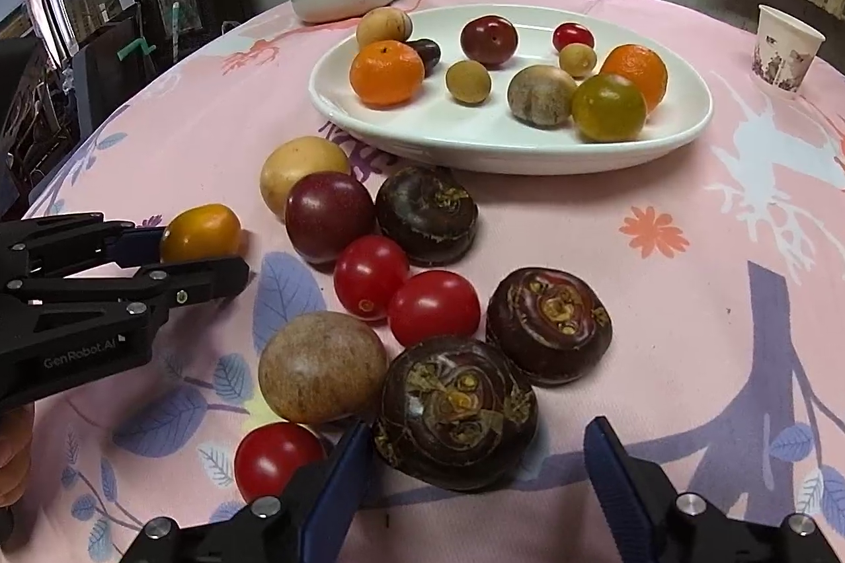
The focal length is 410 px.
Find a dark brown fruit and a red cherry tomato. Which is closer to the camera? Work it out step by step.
Dark brown fruit: at (458, 413), depth ≈ 10.7 cm
Red cherry tomato: at (436, 303), depth ≈ 12.8 cm
Depths: 10.7 < 12.8
Closer to the camera: dark brown fruit
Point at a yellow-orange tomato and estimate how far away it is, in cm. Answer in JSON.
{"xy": [205, 231], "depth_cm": 14.6}
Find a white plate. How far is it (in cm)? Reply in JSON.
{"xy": [454, 127], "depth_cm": 20.8}
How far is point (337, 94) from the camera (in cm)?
21.7
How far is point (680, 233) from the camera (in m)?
0.17
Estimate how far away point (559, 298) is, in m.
0.13
